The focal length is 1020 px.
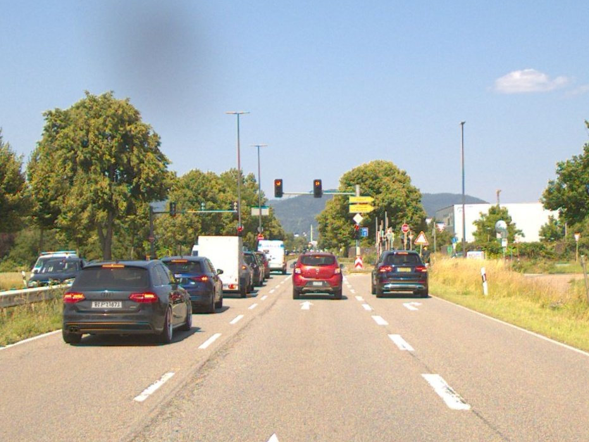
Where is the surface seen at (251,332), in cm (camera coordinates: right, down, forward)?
(-84, 211, 2016)

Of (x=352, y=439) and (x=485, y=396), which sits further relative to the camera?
(x=485, y=396)

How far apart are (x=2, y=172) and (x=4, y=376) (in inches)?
2198

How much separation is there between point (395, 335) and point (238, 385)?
751 centimetres

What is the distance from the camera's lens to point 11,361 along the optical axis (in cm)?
1509

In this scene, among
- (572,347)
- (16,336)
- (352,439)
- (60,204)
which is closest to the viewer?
(352,439)

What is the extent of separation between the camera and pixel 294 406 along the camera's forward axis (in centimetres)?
1042

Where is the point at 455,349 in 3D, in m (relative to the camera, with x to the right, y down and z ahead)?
(2.63, 2.01, 16.57)

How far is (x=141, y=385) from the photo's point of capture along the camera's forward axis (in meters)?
12.3

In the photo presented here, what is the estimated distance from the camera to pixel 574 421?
369 inches

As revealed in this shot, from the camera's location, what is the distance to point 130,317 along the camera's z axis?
16873 mm

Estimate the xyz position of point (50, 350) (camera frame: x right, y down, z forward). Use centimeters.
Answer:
(-396, 201, 1676)

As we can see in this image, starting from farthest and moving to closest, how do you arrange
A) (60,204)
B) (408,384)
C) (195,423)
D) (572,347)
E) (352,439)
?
1. (60,204)
2. (572,347)
3. (408,384)
4. (195,423)
5. (352,439)

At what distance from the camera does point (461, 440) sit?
27.8ft

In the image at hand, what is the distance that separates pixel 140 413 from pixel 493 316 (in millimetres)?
16248

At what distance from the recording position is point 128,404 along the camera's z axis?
10647 millimetres

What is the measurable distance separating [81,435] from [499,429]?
369 cm

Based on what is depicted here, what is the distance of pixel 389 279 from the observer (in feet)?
116

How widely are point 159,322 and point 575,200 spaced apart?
30035 mm

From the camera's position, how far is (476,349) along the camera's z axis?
16532 millimetres

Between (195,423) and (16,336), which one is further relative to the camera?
(16,336)

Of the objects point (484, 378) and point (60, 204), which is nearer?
point (484, 378)

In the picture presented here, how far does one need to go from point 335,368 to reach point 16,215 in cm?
5697
